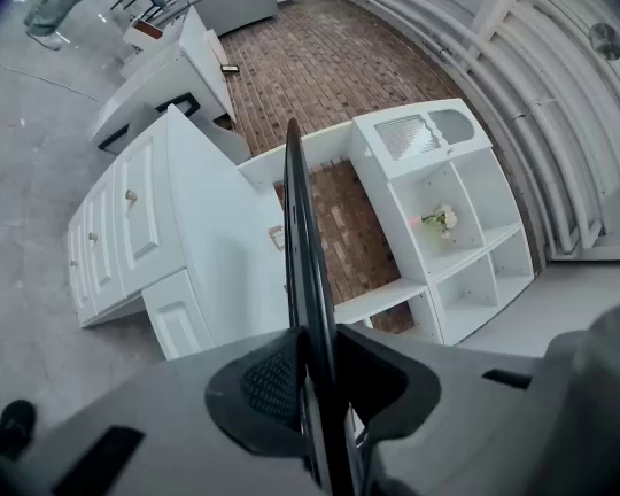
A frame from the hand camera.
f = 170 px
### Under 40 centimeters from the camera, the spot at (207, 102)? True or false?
false

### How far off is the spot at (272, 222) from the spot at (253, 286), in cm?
approx. 47.4 centimeters

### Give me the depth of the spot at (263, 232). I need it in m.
approx. 0.709 meters

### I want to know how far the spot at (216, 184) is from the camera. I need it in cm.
approx. 43.7 centimeters

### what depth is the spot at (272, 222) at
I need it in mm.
approx. 859 millimeters

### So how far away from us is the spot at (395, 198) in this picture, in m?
approx. 0.580 meters

